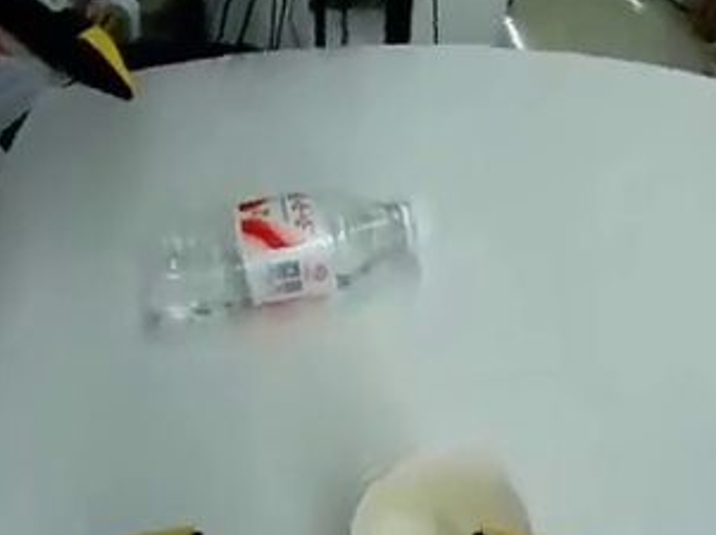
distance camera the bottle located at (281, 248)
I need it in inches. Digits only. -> 10.7
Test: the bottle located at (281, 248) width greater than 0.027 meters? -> yep
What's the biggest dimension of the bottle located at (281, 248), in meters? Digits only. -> 0.163
